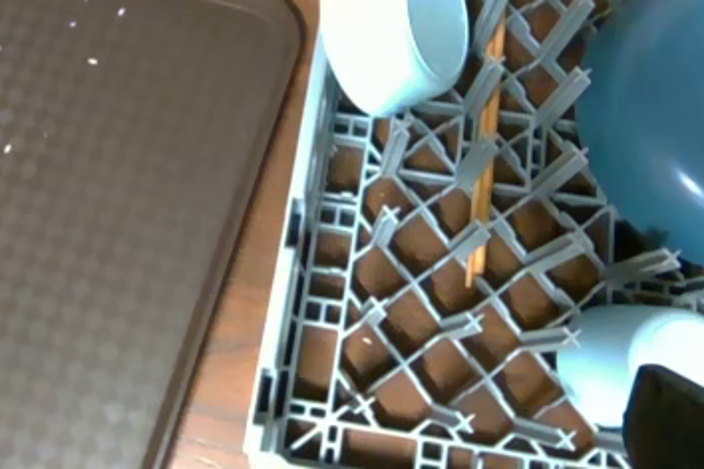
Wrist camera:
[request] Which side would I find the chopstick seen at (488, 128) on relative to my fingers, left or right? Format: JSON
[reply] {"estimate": "right"}
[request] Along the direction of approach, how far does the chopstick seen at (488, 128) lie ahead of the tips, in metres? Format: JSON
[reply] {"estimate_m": 0.358}
